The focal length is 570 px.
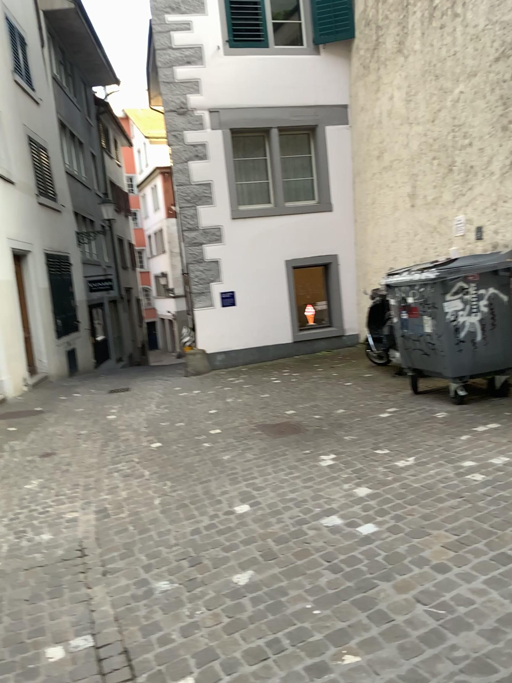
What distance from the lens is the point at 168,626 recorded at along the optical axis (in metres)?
2.47

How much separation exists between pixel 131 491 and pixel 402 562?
2301 mm

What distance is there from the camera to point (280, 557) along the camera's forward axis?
2.87 meters

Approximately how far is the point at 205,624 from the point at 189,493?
1.62 metres

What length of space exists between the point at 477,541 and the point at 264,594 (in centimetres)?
103

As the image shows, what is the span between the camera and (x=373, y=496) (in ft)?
11.2

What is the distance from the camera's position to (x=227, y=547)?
10.2 ft

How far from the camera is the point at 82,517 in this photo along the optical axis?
3834mm

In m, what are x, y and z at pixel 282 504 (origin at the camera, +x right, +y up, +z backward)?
(0.17, -1.06, -3.55)

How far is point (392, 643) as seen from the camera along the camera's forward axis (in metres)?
2.10

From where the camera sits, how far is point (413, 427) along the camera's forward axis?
464cm

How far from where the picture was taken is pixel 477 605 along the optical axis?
2.21m

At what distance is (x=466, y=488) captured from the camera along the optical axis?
325 cm

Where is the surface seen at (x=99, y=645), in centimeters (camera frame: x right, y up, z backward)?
(-67, -134, -244)

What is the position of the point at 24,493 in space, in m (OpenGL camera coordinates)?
(-1.76, -1.22, -4.34)

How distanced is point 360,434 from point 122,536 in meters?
2.13
